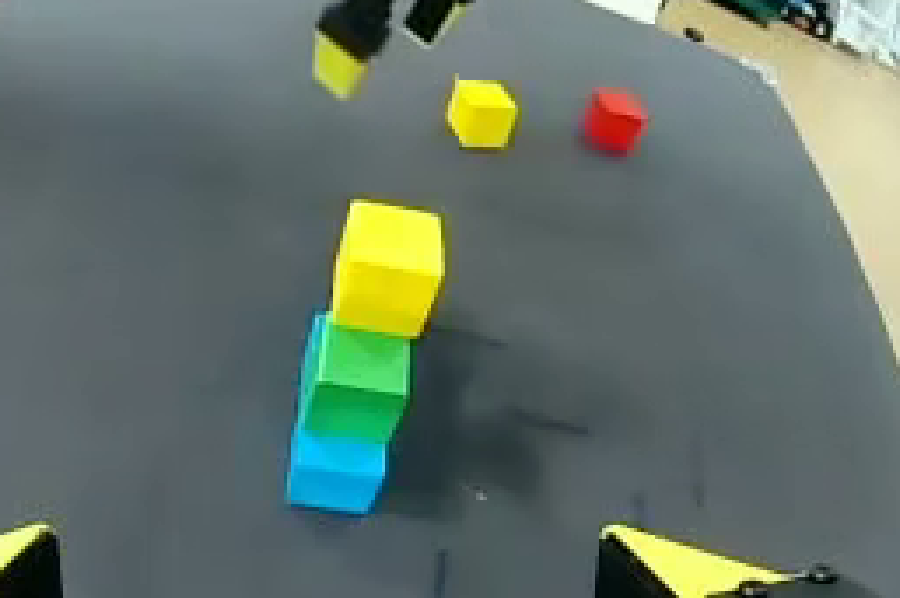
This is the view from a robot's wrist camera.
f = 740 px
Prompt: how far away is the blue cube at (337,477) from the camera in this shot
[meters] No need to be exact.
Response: Close to 0.25 meters.

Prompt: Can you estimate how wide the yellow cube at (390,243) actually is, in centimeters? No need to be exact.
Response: Just about 3 centimeters.

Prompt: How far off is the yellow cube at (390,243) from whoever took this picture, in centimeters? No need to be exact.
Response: It's 23 centimeters away.

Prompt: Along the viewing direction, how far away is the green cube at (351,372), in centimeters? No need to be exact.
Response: I'd say 23 centimeters.

